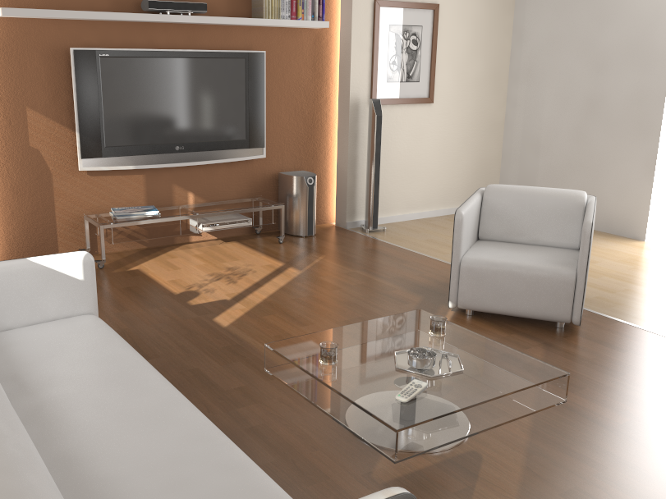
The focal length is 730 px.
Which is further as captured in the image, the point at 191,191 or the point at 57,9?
the point at 191,191

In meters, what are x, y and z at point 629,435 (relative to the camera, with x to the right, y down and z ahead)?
(1.24, 0.78, 3.09)

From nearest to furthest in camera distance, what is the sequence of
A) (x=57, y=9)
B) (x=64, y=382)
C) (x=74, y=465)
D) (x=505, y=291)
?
(x=74, y=465) → (x=64, y=382) → (x=505, y=291) → (x=57, y=9)

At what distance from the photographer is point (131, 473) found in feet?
6.62

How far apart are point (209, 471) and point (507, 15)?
6.34 meters

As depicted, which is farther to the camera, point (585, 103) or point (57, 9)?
point (585, 103)

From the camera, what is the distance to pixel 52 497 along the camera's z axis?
1410 millimetres

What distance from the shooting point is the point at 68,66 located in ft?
17.1

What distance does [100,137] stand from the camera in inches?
212

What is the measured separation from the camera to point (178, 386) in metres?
3.41

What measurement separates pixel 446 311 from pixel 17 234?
3150mm

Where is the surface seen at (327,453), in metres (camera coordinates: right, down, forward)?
(-0.02, 0.81, 2.87)

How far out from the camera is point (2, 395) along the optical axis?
74.1 inches

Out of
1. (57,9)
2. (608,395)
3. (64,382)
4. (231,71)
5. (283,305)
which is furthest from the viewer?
(231,71)

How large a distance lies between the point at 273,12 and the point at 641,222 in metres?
3.62

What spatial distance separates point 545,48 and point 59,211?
4683 millimetres

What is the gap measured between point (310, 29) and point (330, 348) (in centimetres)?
408

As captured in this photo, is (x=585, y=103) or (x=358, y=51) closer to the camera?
(x=358, y=51)

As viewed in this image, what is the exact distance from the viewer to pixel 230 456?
2.11 meters

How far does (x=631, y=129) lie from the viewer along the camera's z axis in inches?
253

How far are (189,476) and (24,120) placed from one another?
3.93 m

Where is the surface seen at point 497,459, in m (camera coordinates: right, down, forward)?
(0.64, 0.82, 2.87)

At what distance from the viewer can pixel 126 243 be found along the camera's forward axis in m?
5.77
